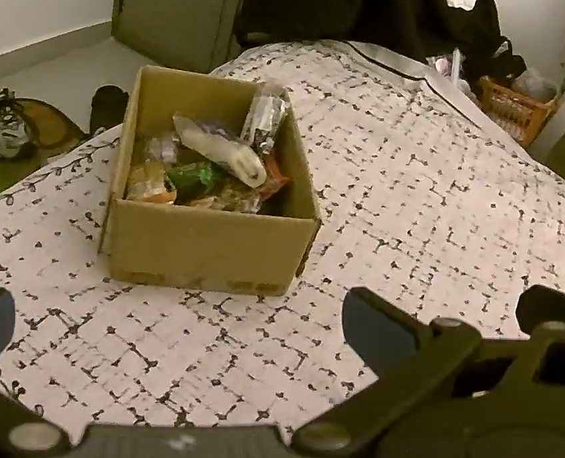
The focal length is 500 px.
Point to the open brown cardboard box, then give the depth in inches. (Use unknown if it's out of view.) (x=213, y=249), 14.6 inches
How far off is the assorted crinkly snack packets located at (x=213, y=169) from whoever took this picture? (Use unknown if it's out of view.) 17.1 inches.
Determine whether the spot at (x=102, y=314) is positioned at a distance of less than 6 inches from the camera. No.
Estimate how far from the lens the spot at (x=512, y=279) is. 20.1 inches.
